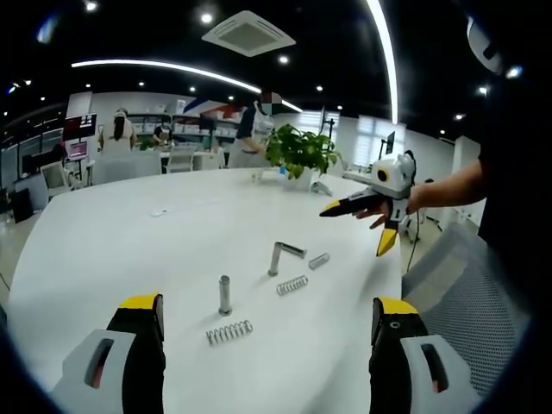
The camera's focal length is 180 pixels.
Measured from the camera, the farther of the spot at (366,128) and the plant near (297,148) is the spot at (366,128).
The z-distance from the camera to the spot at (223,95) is 438 centimeters.
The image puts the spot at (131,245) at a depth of 28 centimeters.
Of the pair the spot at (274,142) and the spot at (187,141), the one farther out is the spot at (187,141).
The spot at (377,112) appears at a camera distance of 371 centimeters.
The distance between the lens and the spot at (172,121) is 372 centimeters.
